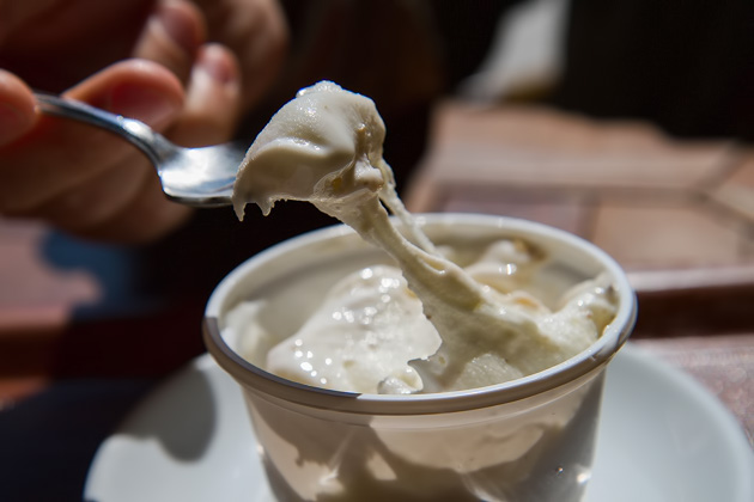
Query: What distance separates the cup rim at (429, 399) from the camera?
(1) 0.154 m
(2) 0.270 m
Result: 1
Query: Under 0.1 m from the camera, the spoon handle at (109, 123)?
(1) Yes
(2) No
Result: 2
